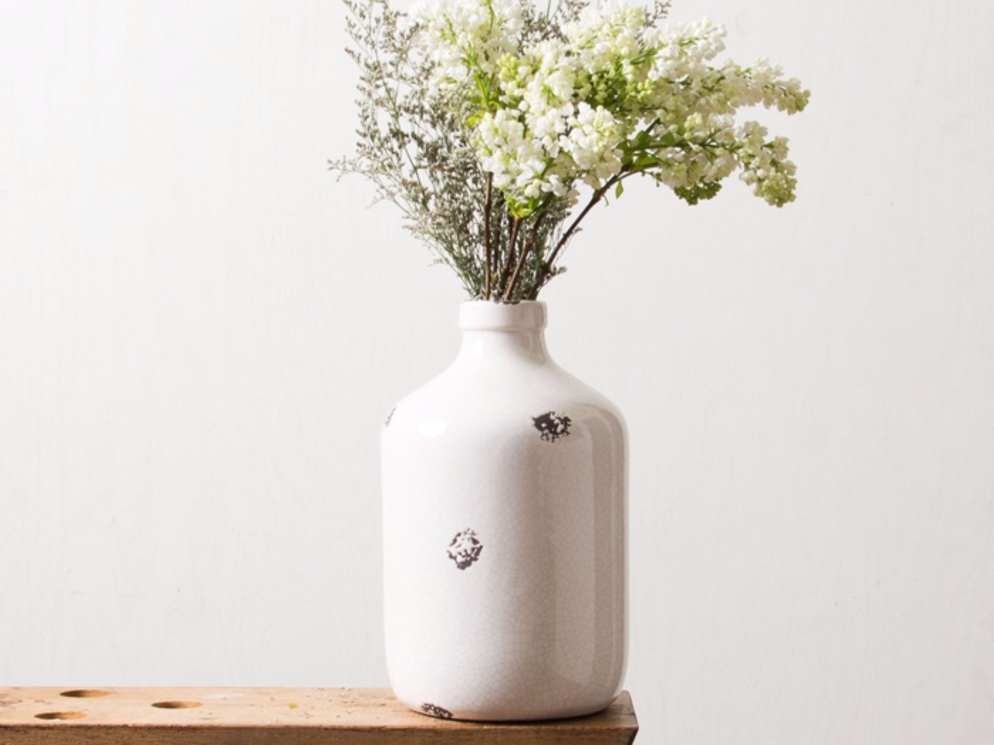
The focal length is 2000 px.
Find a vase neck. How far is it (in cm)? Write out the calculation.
Pixel: (503, 331)
Edges: (463, 331), (544, 332)
Size in the image = sqrt((544 - 463)**2 + (332 - 331)**2) = 81 px
Actual size ~ 6.5 cm
Distance from the camera = focal length * actual size / size in the image = 2000 * 6.5 / 81 = 160.5 cm
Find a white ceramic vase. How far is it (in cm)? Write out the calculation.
Pixel: (504, 531)
Edges: (501, 304), (507, 718)
Size in the image = sqrt((507 - 501)**2 + (718 - 304)**2) = 414 px
Actual size ~ 32.5 cm
Distance from the camera = focal length * actual size / size in the image = 2000 * 32.5 / 414 = 157.0 cm
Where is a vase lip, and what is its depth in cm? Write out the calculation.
Pixel: (503, 315)
Edges: (459, 315), (547, 315)
Size in the image = 547 - 459 = 88 px
Actual size ~ 7.1 cm
Distance from the camera = focal length * actual size / size in the image = 2000 * 7.1 / 88 = 161.4 cm
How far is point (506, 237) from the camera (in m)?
1.656
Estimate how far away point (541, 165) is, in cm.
150.8
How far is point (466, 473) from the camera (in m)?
1.555
